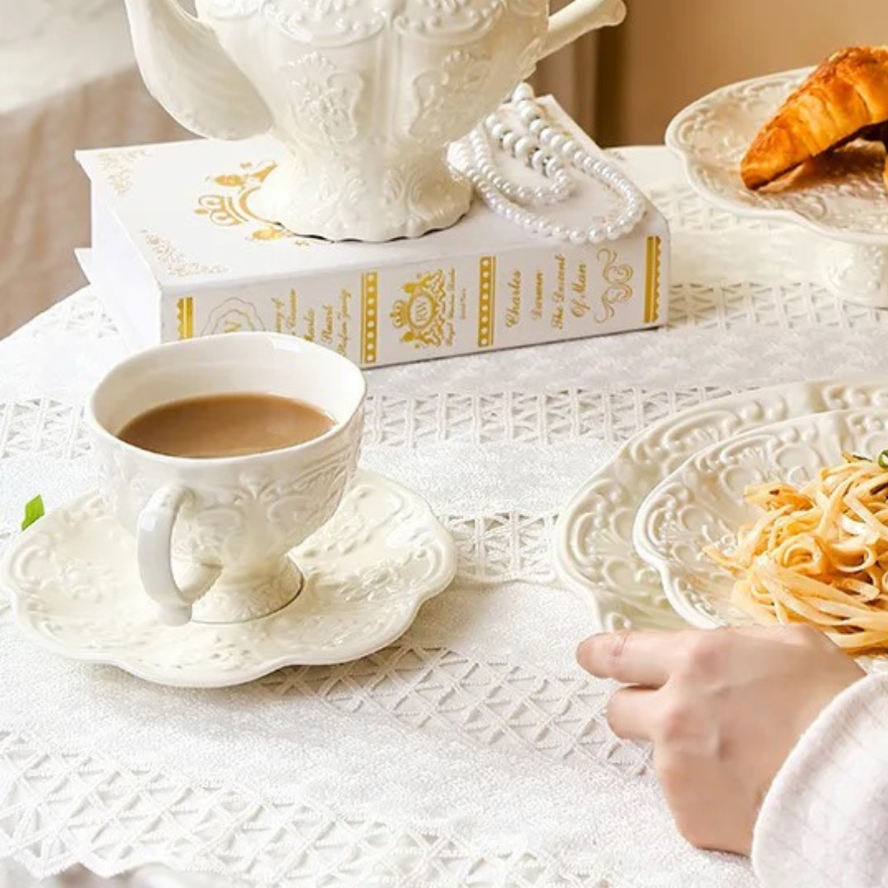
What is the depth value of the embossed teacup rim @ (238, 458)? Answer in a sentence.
The distance between the lens and the embossed teacup rim @ (238, 458) is 83.5 cm.
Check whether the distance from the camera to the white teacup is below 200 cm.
Yes
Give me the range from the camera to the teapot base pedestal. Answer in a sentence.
From the viewpoint of this photo, the teapot base pedestal is 107.8 cm away.
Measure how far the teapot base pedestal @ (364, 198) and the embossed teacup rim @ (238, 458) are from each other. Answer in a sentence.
The Euclidean distance from the teapot base pedestal @ (364, 198) to the embossed teacup rim @ (238, 458) measures 26.6 cm.
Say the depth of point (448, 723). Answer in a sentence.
From where the picture was taken, point (448, 723) is about 84.3 cm away.
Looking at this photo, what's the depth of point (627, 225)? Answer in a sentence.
The estimated depth of point (627, 225) from the camera is 109.5 cm.
